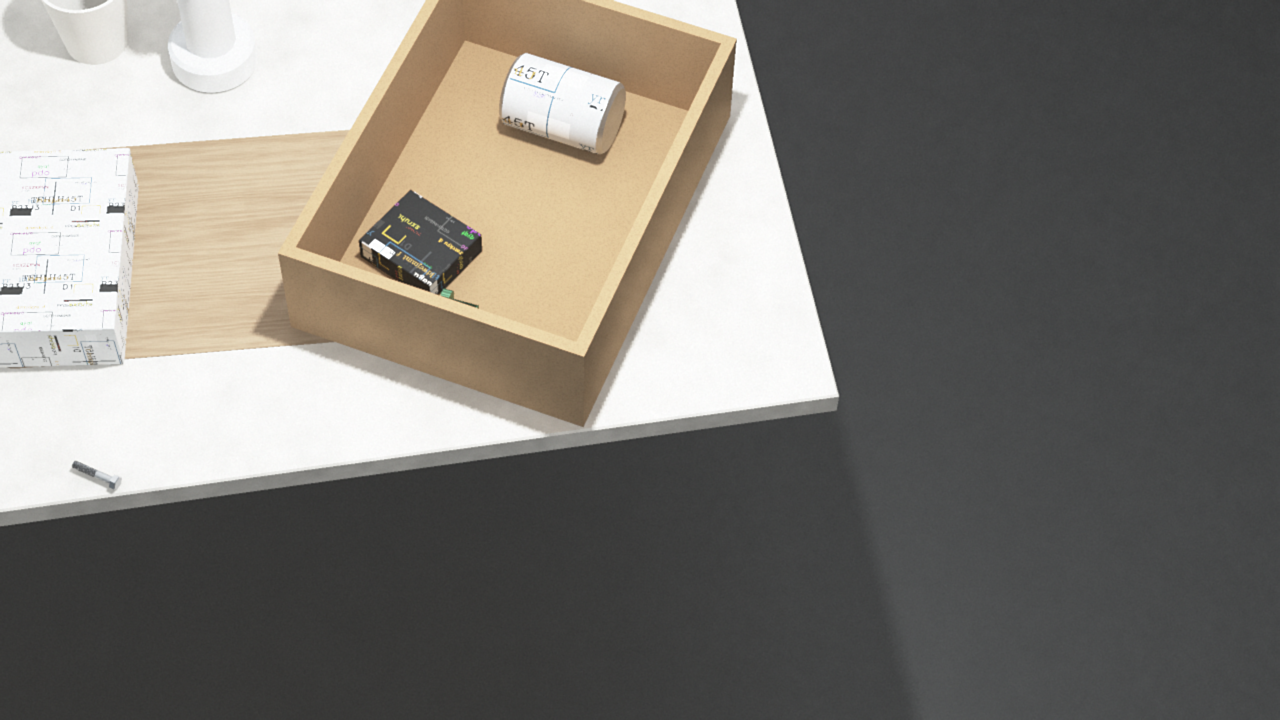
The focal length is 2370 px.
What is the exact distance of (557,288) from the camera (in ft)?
7.495

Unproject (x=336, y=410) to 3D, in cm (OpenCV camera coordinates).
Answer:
(-28.3, 4.7, 220.8)

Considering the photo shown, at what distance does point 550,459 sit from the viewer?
288.3cm

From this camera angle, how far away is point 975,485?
2.877 meters

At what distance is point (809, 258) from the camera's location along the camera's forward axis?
10.028ft

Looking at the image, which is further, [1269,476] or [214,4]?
[1269,476]

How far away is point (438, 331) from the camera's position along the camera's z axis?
7.091ft

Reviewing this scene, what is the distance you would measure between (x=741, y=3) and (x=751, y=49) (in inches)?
3.31

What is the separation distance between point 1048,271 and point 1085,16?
44.5 cm

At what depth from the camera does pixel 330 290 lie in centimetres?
217.5

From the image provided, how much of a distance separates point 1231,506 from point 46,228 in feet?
4.773

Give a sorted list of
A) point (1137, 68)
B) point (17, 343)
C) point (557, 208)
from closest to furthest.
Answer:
point (17, 343), point (557, 208), point (1137, 68)

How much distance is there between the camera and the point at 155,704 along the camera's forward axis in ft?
8.837

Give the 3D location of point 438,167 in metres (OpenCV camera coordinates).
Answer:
(-0.201, -0.192, 2.361)

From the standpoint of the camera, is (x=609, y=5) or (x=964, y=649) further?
(x=964, y=649)

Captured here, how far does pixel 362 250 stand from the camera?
228.6cm

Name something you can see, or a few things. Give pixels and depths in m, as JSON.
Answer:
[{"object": "bolt", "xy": [98, 474], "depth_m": 2.153}]

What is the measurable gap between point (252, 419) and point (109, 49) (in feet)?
1.523
